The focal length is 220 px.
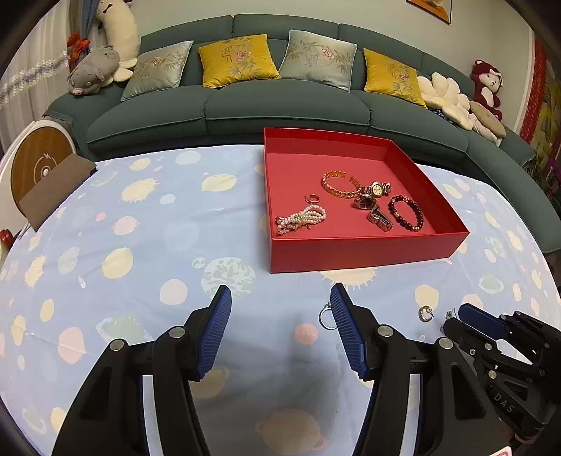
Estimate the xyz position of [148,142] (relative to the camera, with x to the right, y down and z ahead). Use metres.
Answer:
(-0.619, -0.432, 0.801)

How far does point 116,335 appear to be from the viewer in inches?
5.59

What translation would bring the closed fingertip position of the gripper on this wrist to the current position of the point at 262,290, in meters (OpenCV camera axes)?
(-0.017, 0.015, 0.061)

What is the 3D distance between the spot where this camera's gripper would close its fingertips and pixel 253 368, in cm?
7.1

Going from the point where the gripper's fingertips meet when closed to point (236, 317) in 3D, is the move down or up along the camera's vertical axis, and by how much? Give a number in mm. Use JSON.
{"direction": "down", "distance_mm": 34}

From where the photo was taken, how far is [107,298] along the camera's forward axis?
164 millimetres

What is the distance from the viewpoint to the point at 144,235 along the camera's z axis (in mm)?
223

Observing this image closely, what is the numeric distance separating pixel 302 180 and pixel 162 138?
808 millimetres

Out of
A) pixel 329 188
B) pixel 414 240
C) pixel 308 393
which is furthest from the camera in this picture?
pixel 329 188

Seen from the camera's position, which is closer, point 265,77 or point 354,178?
point 354,178

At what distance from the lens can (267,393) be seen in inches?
5.16

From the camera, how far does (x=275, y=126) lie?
2.615ft

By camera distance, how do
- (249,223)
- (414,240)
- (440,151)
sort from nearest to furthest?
(414,240) → (249,223) → (440,151)

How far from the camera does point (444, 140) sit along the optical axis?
808 millimetres

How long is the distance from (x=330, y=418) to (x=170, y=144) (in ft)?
3.464

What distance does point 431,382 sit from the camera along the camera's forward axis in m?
0.051

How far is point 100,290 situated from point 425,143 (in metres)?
1.221

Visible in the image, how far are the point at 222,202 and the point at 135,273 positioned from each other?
0.138 m

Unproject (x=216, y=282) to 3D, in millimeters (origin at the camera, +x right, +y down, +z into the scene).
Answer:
(-60, 43, 193)

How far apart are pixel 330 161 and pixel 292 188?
113mm

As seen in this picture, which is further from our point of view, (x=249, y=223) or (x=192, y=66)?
(x=192, y=66)

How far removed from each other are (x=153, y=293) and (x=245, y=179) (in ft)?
0.652

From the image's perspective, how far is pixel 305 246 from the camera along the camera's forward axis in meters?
0.174

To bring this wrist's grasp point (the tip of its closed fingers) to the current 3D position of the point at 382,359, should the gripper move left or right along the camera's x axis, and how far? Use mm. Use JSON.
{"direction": "right", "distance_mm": 37}

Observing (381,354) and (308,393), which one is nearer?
(381,354)

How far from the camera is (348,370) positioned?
0.473ft

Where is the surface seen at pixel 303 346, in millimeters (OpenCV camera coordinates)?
(18, 89, 158)
